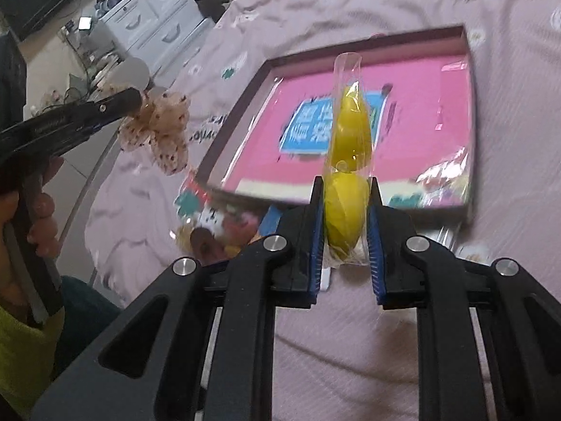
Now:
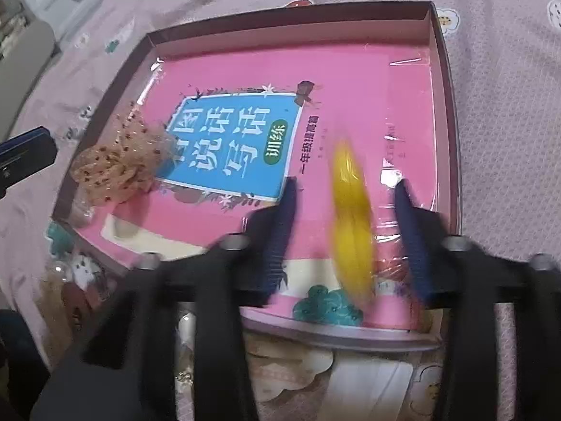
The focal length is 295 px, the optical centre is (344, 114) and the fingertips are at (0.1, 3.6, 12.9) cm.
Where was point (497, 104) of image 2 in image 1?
[509, 84]
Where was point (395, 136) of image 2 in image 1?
[444, 110]
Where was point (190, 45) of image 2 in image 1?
[300, 67]
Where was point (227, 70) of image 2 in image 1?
[331, 82]
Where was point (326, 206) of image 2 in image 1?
[403, 150]
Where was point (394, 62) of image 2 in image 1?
[444, 68]
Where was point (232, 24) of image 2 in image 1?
[331, 52]
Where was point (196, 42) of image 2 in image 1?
[304, 65]
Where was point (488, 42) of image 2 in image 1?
[503, 45]
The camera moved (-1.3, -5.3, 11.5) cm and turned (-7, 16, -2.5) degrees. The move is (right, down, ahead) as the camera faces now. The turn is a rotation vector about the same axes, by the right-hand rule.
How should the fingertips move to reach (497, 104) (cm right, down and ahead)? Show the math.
In image 1: (509, 84)
Lens distortion: too large to triangulate
Depth by eye ≈ 18.0 cm
Right of the camera ≈ 10.3 cm
Down from the camera ≈ -0.6 cm
From the fingertips = (right, down, depth) - fingertips = (10.3, -0.6, 18.0) - (0.1, 3.6, 12.9) = (10.2, -4.2, 5.1) cm
Between the fingers? no
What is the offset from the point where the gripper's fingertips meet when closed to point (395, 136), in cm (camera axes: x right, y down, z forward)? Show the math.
In image 1: (444, 110)
Lens distortion: small
With the camera's turn undone = (444, 110) rotated by (7, -16, 2.5) degrees = (359, 77)
Disparity in y = 77 - 136 = -59 px
Pixels from centre = 77 - 114 = -37 px
Depth = (focal length × move down - pixels from centre × move ahead) / disparity = (295 × (-5.3) - (-37) × 11.5) / (-59) = (-1563.5 - (-425.5)) / (-59) = -1138 / (-59) = 19.3 cm
Right of the camera = (x - centre x) × depth / focal length = (395 - 344) × 19.3 / 295 = 3.3 cm
Down from the camera = (y - centre y) × depth / focal length = (136 - 114) × 19.3 / 295 = 1.4 cm
From the fingertips = (right, down, depth) - fingertips = (3.3, 1.4, 19.3) - (0.1, 3.6, 12.9) = (3.2, -2.2, 6.4) cm
Between the fingers? no
